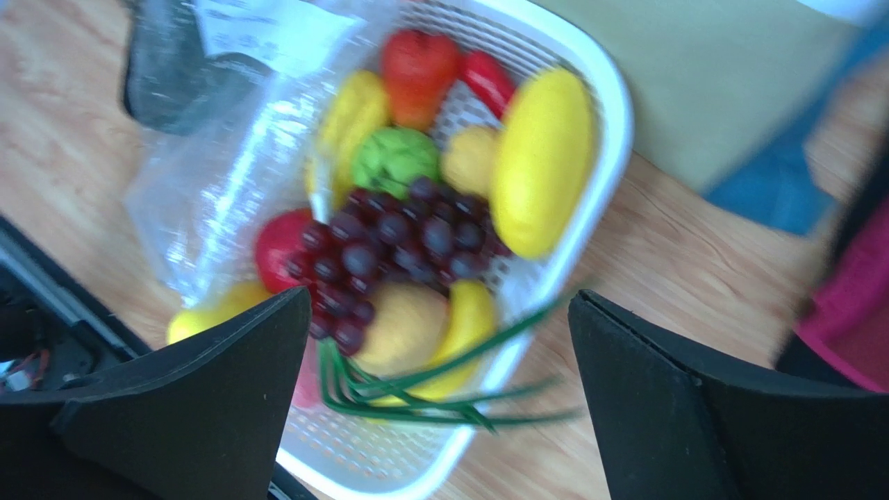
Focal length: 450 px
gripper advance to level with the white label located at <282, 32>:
9.2 in.
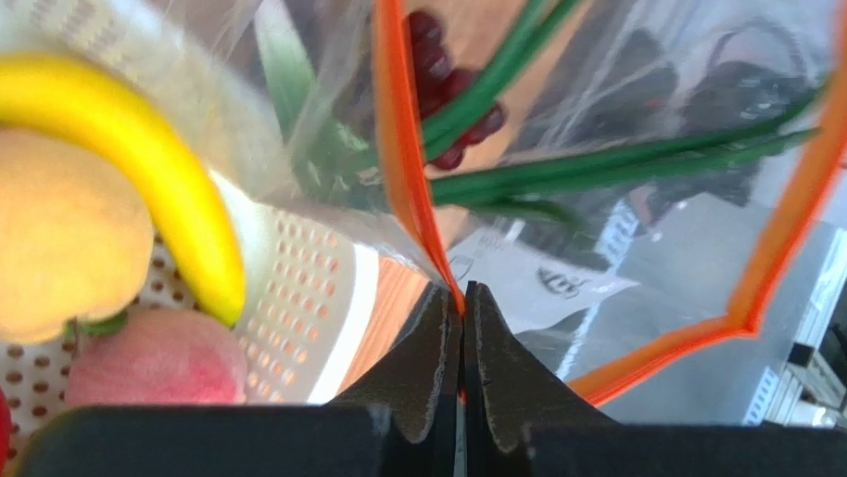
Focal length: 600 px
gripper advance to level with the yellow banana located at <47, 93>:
4.4 in.
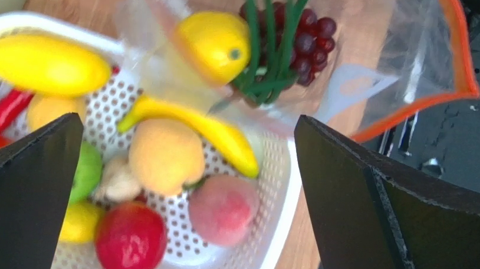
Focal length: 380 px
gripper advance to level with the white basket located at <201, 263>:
1.4 in.
